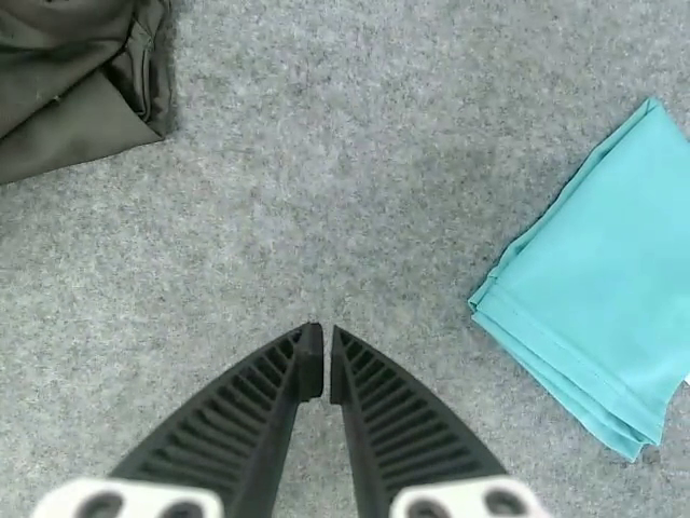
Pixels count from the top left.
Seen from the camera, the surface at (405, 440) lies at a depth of 91 mm.
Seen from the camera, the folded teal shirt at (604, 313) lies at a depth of 287 mm.
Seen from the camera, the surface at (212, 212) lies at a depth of 273 mm.
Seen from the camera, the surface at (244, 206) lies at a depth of 275 mm.
